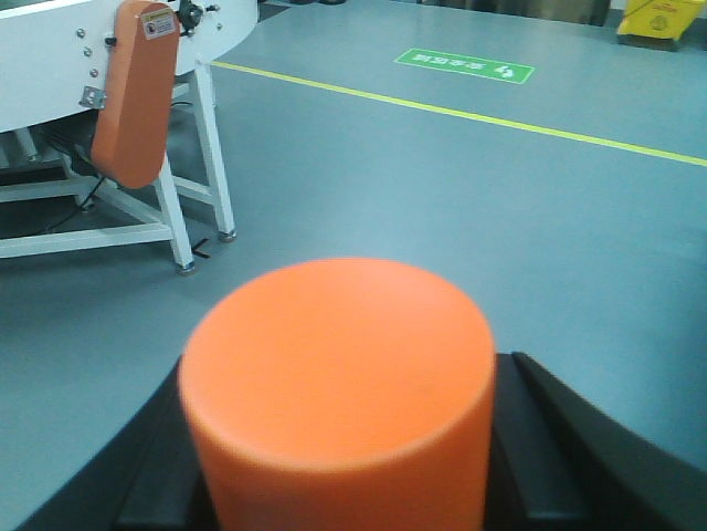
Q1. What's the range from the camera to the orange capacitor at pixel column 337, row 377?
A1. 0.07 m

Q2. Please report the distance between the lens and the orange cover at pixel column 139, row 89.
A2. 1.27 m

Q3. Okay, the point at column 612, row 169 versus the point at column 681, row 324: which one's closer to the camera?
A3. the point at column 681, row 324

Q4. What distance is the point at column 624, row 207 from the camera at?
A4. 1.99 m

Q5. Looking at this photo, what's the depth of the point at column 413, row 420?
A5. 0.07 m

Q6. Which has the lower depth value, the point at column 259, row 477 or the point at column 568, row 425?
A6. the point at column 259, row 477

